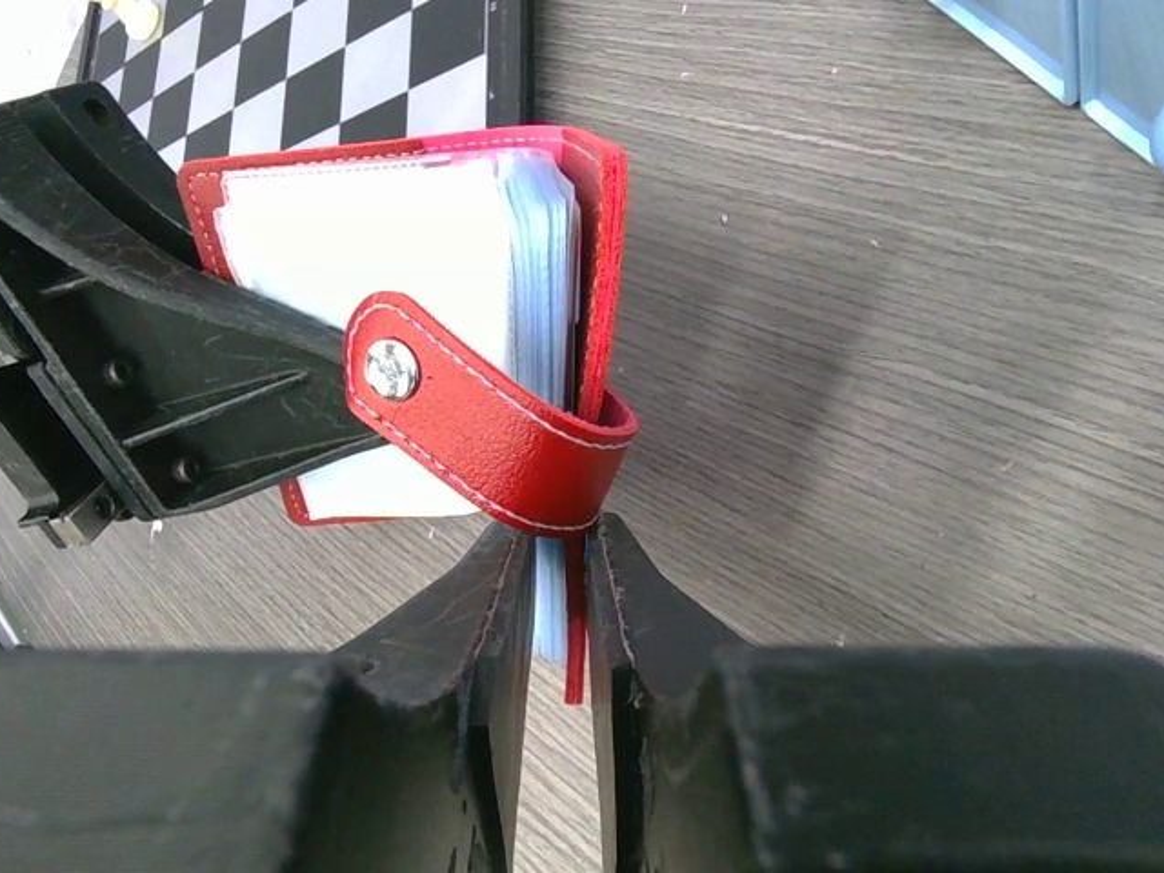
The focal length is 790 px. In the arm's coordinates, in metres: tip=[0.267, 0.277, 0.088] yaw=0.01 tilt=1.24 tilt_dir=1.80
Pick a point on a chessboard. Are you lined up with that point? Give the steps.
Chessboard: pixel (260, 73)
Going straight down, the gripper lands at: (557, 527)
Offset right in the picture ≈ -0.185 m
Offset up in the picture ≈ 0.223 m
Picture right, in the arm's axes = (cos(yaw), sin(yaw)) = (cos(0.01), sin(0.01)) = (1.000, 0.010)
Picture up, in the arm's axes = (-sin(yaw), cos(yaw)) = (-0.010, 1.000)
Move = offset right · picture right + offset up · picture up = -0.185 · (1.000, 0.010) + 0.223 · (-0.010, 1.000) = (-0.187, 0.221) m
Target = tip + move = (0.267, 0.277) + (-0.187, 0.221) = (0.080, 0.498) m
Length of the move = √((-0.187)² + 0.221²) = 0.289 m
Lined up (within 0.02 m)? 0.289 ≥ 0.02, so no
